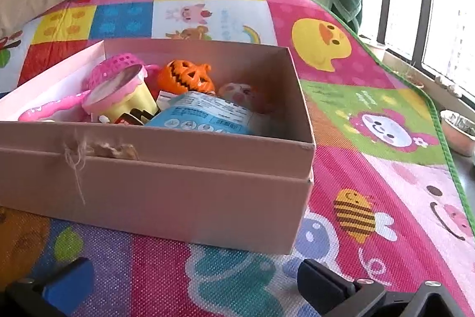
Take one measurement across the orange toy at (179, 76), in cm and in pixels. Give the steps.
Physical span: about 4.9 cm
Endpoints: (156, 76), (209, 77)
Span in pixels = sqrt((209 - 156)^2 + (77 - 76)^2) = 53 px
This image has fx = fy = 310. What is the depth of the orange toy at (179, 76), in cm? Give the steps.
Distance from the camera = focal length * physical span / span in pixels = 310 * 4.9 / 53 = 28.7 cm
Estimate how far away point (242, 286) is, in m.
0.147
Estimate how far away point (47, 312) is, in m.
0.070
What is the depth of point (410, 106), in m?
0.382
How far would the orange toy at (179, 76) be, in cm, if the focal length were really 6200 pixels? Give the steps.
Distance from the camera = focal length * physical span / span in pixels = 6200 * 4.9 / 53 = 573.2 cm
